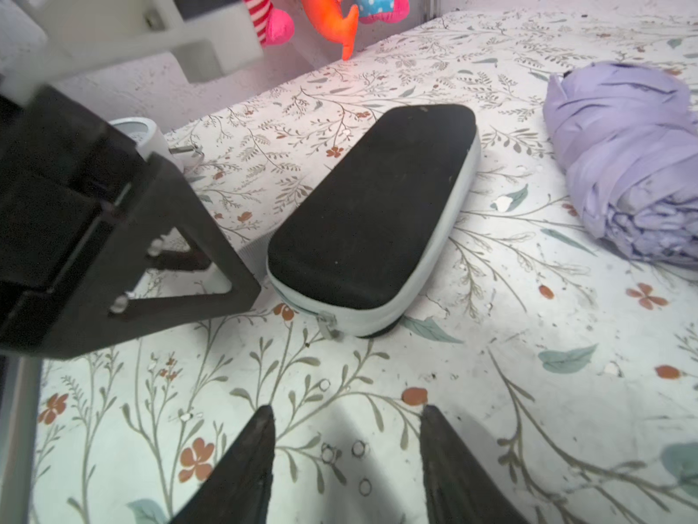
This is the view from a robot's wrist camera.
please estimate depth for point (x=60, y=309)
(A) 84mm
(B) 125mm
(A) 84mm
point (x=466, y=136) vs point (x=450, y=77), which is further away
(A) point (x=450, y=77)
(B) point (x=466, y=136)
(A) point (x=450, y=77)
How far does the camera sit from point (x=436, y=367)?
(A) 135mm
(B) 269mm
(A) 135mm
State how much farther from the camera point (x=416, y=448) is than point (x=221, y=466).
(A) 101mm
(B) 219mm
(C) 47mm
(C) 47mm
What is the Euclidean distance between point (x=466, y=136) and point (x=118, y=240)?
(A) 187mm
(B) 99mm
(A) 187mm
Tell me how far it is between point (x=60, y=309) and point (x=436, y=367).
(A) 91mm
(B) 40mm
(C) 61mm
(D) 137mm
(D) 137mm
